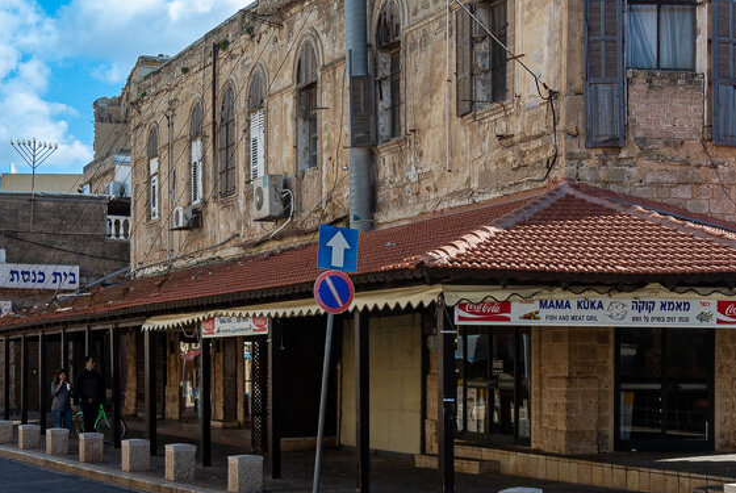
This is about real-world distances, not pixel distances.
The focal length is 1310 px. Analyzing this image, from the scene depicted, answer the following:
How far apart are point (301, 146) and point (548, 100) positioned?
9236 mm

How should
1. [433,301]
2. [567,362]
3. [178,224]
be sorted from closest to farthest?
1. [433,301]
2. [567,362]
3. [178,224]

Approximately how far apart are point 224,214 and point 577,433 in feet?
49.1

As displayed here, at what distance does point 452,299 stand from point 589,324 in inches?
62.8

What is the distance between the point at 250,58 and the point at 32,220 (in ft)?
62.3

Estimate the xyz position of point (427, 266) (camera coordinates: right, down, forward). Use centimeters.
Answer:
(61, 20, 1339)

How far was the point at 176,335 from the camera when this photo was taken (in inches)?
1343

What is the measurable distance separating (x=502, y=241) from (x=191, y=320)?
7513 millimetres

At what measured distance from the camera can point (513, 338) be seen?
744 inches

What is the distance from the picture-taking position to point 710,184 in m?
18.1

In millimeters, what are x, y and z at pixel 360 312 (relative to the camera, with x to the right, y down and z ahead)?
(-80, 764, 15468)

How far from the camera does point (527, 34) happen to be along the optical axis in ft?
61.7

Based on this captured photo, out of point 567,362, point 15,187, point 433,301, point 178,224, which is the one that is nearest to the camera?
point 433,301

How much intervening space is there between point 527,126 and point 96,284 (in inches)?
841

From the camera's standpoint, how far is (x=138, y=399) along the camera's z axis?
3756 centimetres

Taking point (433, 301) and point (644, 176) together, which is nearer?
point (433, 301)

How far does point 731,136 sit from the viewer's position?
1793cm

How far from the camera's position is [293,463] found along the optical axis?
21045 mm

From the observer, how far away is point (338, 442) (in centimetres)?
2403

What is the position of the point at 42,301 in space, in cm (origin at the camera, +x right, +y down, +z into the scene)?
(-1090, 182, 4474)

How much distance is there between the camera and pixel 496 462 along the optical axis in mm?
18419

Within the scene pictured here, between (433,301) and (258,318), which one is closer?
(433,301)
